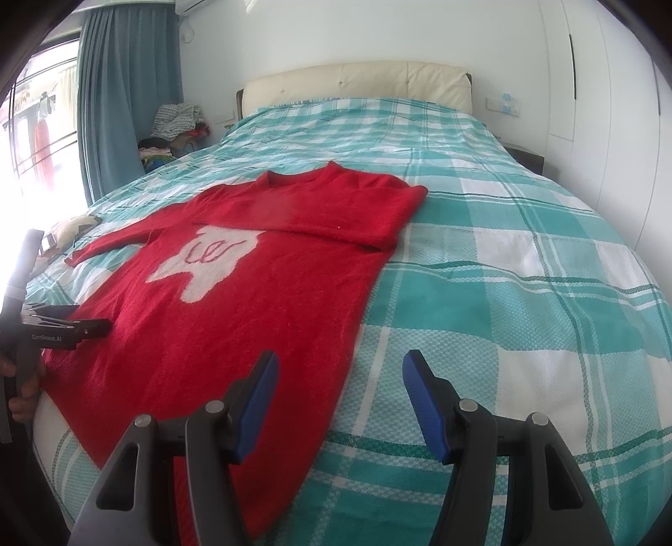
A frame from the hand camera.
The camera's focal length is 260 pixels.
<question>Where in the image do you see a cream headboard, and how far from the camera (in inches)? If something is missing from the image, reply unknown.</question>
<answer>column 357, row 84, 48.4 in</answer>
